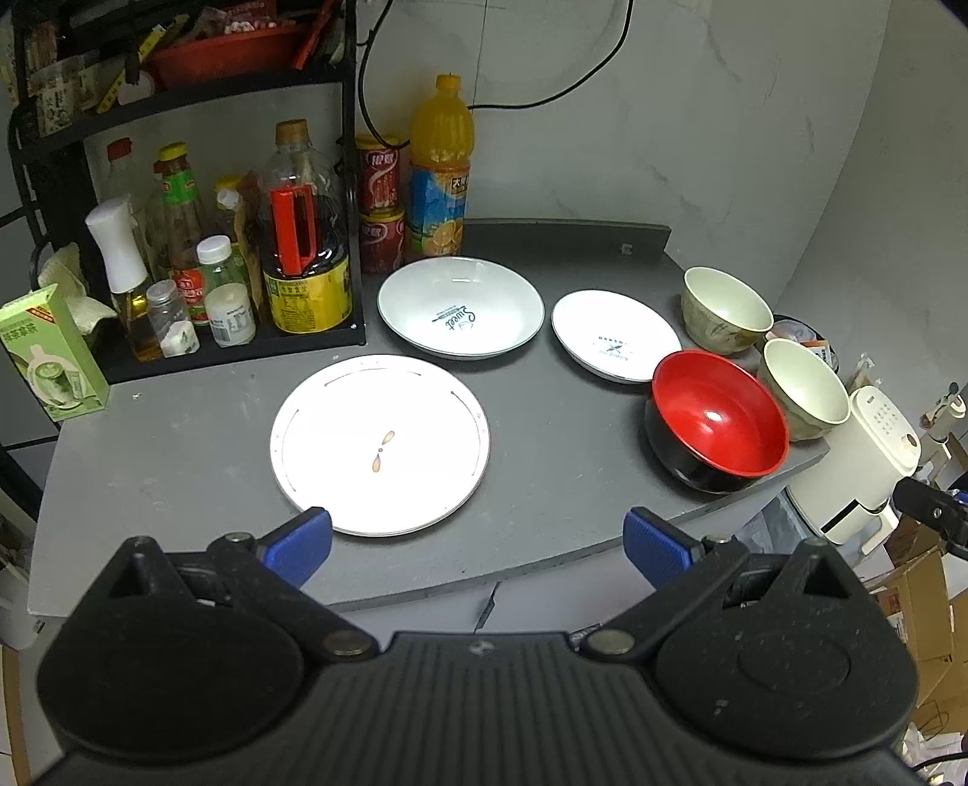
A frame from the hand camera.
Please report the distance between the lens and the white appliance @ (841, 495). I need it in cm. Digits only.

59.4

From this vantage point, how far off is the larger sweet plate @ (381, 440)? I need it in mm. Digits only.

412

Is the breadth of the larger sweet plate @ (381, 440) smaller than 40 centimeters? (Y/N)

Y.

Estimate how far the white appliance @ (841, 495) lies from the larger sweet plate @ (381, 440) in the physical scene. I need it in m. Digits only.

0.765

